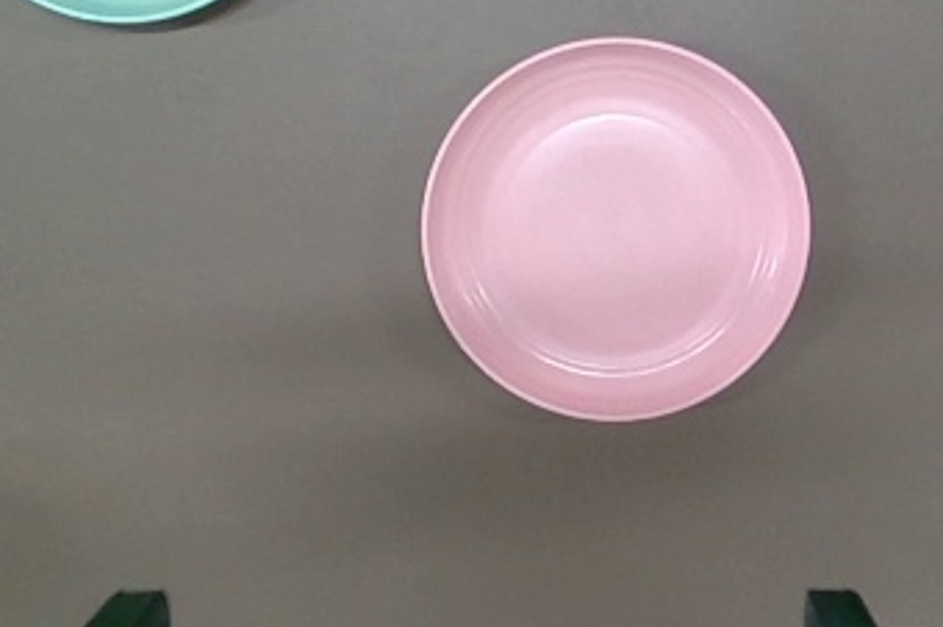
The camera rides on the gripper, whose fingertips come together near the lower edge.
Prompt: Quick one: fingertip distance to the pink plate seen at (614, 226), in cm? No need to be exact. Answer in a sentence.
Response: The gap between the jaw tips and the pink plate seen at (614, 226) is about 41 cm.

